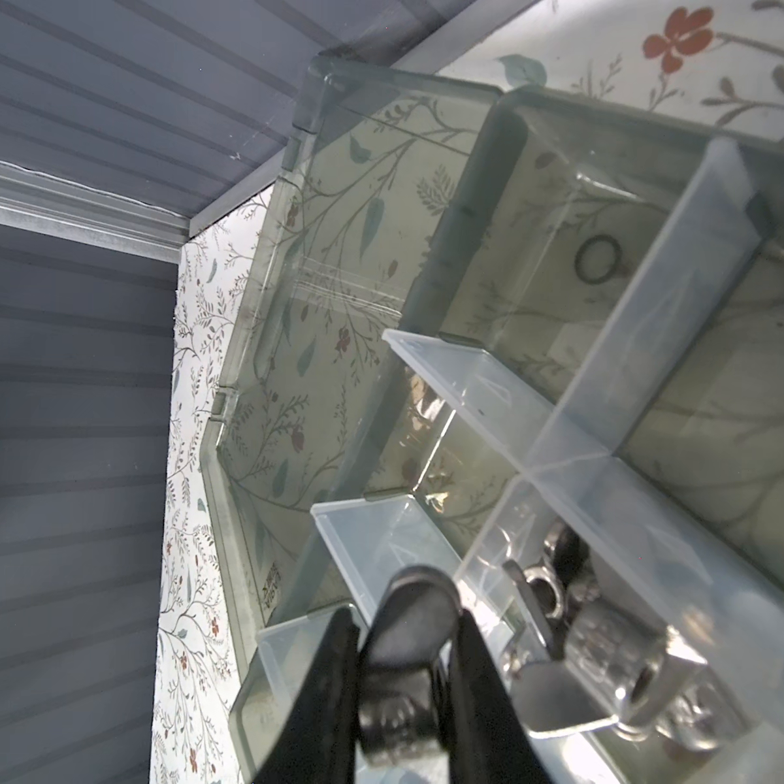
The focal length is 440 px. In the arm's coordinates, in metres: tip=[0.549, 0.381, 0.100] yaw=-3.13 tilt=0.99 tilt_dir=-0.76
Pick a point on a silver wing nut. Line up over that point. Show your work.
Silver wing nut: at (415, 611)
Going straight down, the gripper lands at: (520, 588)
Gap right in the picture: about 0.013 m, after correcting for the viewing angle (in raw pixels, the point is left of the landing spot)
Gap up in the picture: about 0.009 m, after correcting for the viewing angle (in raw pixels, the point is below the landing spot)
Picture right, in the arm's axes = (cos(yaw), sin(yaw)) = (cos(-3.13), sin(-3.13)) = (-1.000, -0.012)
Picture up, in the arm's axes = (-sin(yaw), cos(yaw)) = (0.012, -1.000)
Move = gap right * picture right + gap up * picture up = 0.013 * (-1.000, -0.012) + 0.009 * (0.012, -1.000) = (-0.013, -0.009) m
Goal = tip + move = (0.549, 0.381) + (-0.013, -0.009) = (0.536, 0.372) m
Distance to move = sqrt((-0.013)^2 + (-0.009)^2) = 0.016 m
Lined up before the move (within 0.02 m)? 0.016 < 0.02, so yes
